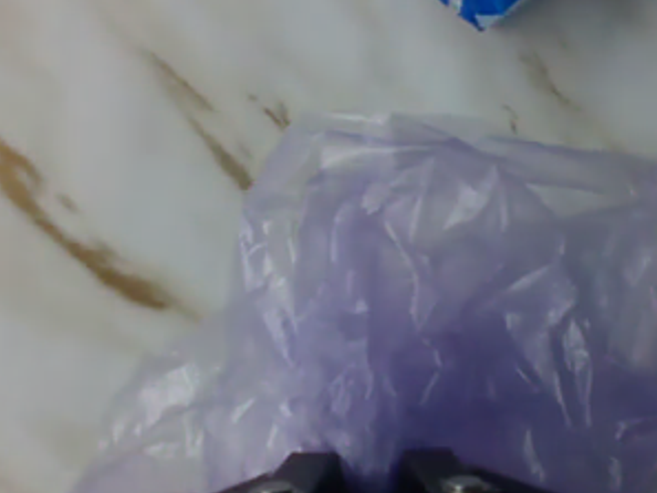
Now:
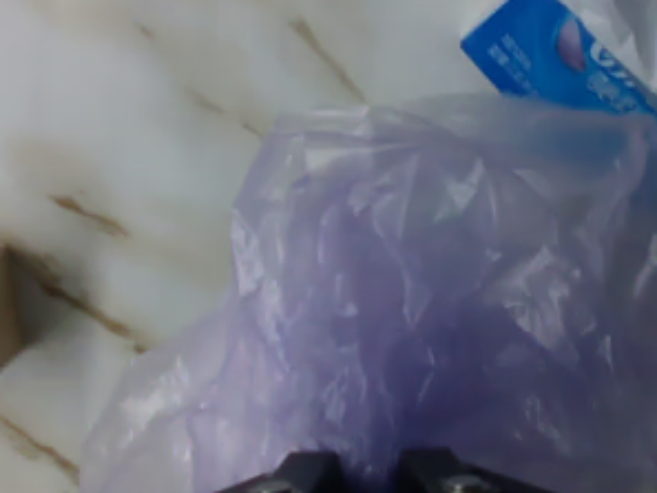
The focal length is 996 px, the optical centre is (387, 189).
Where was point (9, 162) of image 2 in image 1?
out of view
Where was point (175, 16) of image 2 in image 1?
out of view
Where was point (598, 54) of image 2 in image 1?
out of view
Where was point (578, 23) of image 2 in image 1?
out of view
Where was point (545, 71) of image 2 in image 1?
out of view
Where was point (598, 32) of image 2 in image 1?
out of view
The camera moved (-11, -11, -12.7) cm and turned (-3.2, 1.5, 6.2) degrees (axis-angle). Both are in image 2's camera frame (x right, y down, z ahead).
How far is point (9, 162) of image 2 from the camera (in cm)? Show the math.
Match in image 1: out of view, so can't triangulate
Depth by eye ≈ 51.4 cm
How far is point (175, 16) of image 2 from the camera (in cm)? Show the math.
Match in image 1: out of view, so can't triangulate
Depth by eye ≈ 48.6 cm
